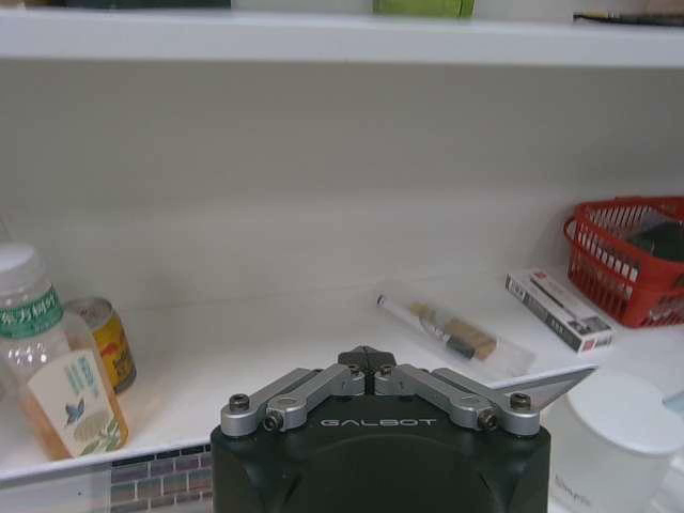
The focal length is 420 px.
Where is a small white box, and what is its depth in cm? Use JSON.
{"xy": [558, 310], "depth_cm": 54.4}
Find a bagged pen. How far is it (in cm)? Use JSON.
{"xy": [449, 332], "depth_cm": 50.7}
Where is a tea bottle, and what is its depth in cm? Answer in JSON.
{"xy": [43, 369], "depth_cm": 29.6}
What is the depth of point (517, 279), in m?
0.604
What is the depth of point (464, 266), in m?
0.635
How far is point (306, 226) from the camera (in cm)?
53.6
